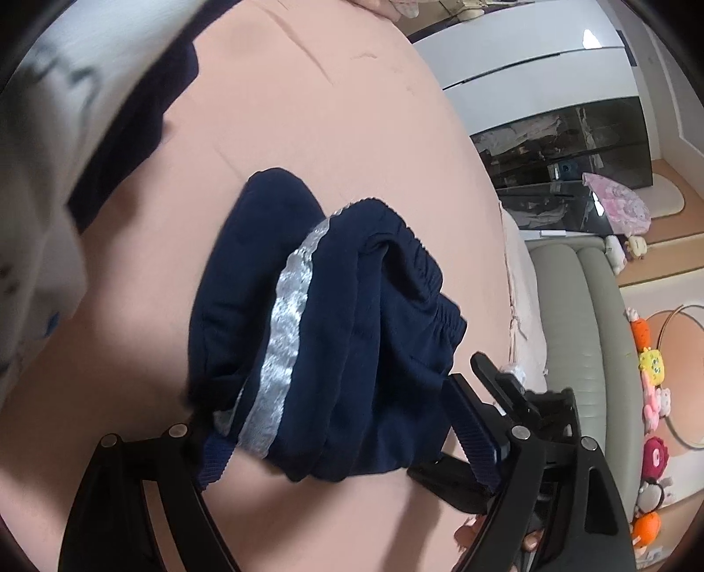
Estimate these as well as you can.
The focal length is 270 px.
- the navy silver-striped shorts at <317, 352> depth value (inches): 4.0
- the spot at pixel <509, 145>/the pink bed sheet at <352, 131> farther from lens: spot at pixel <509, 145>
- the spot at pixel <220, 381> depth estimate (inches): 3.9
